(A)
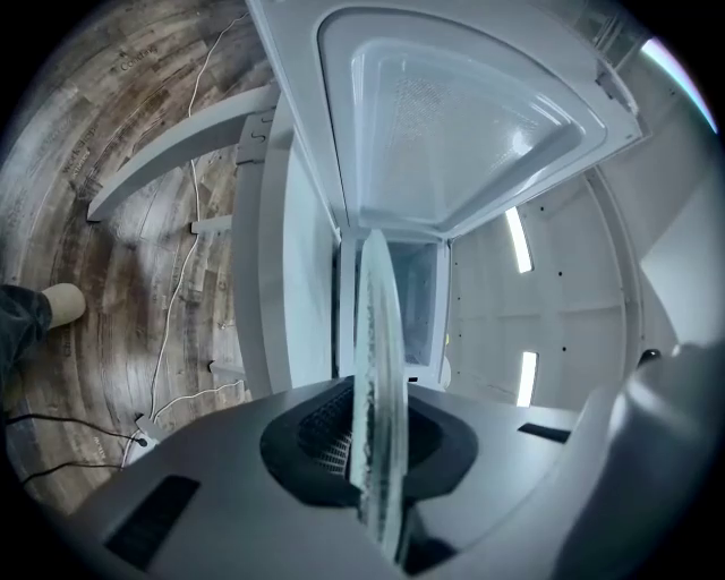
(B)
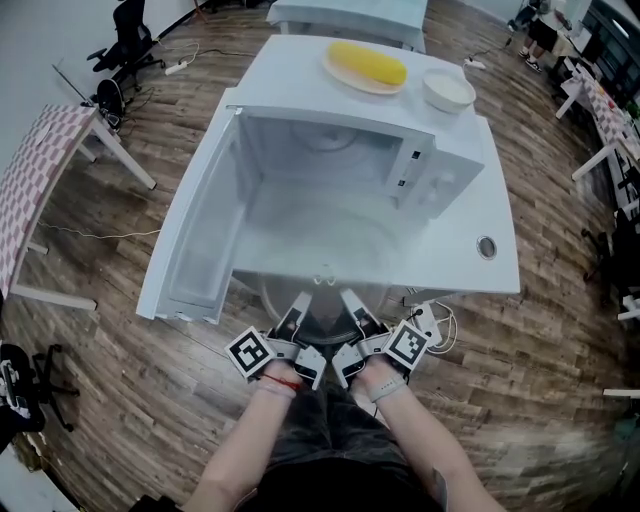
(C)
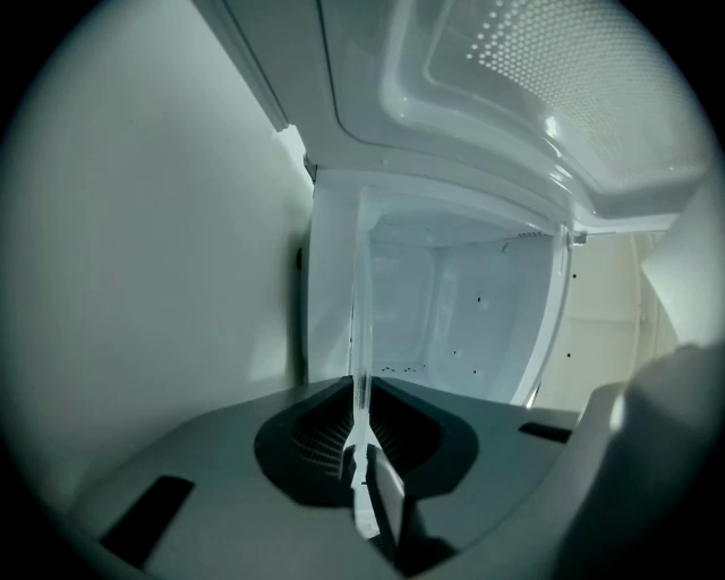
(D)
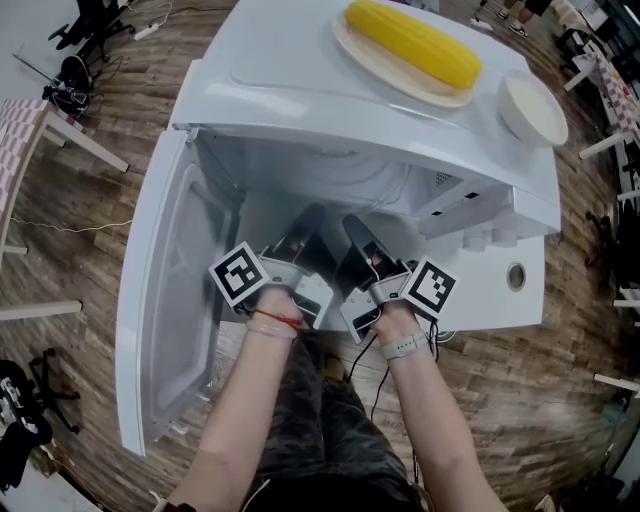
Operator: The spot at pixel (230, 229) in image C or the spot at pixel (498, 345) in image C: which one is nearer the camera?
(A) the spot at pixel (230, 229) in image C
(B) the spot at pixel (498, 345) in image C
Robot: A
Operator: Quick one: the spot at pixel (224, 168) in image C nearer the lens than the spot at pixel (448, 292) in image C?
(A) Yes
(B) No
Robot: A
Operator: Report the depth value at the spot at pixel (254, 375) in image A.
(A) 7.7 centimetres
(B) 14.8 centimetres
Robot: B
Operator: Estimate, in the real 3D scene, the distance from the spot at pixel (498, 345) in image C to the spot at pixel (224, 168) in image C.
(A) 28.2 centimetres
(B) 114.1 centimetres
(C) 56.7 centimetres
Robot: A
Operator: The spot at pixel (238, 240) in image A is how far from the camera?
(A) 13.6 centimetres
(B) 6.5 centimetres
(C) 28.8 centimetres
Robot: A
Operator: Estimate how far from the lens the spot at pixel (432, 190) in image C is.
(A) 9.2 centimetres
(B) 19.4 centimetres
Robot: A
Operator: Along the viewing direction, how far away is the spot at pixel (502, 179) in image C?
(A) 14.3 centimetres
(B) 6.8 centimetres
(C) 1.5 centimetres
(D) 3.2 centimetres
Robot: B
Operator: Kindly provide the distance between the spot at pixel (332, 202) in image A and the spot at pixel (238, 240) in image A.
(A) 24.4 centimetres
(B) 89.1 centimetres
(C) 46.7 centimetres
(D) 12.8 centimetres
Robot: D
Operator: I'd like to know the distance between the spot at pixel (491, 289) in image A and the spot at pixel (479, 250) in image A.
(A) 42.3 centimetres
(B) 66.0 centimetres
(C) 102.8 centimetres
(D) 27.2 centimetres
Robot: C
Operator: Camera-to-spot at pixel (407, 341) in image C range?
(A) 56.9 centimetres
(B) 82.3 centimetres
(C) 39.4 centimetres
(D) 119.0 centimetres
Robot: C
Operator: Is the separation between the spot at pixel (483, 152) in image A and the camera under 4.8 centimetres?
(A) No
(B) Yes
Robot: A
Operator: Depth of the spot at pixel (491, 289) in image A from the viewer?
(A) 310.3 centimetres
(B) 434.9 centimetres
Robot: A
